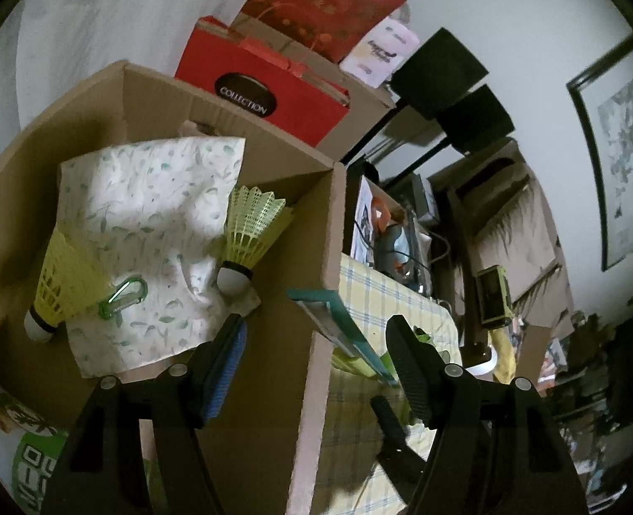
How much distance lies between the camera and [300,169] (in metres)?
0.212

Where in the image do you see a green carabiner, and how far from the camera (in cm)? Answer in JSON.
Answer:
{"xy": [123, 299], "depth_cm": 14.2}

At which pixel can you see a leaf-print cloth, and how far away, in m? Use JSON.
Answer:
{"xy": [150, 233], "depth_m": 0.171}

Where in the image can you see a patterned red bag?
(326,15)

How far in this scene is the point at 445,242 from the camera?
804 millimetres

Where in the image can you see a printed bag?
[28, 459]

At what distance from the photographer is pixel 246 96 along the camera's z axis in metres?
0.368

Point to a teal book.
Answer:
(338, 334)

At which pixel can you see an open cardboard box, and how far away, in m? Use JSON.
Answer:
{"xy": [275, 157], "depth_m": 0.205}

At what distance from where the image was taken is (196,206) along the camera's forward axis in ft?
0.577

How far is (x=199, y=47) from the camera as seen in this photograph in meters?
0.281

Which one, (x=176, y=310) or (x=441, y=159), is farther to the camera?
(x=441, y=159)

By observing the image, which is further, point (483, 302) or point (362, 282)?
point (483, 302)

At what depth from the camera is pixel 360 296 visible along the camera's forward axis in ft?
0.993

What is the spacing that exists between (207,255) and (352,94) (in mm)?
435

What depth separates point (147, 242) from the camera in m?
0.168

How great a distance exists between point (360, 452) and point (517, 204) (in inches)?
36.72

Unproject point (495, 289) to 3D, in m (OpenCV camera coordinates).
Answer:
(0.456, 0.085, 0.541)

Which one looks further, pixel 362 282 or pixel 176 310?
pixel 362 282

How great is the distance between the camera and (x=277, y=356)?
0.151 metres

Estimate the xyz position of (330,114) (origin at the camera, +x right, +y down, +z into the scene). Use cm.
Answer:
(2.4, -24.5, 39.5)

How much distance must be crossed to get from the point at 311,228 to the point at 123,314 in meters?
0.153
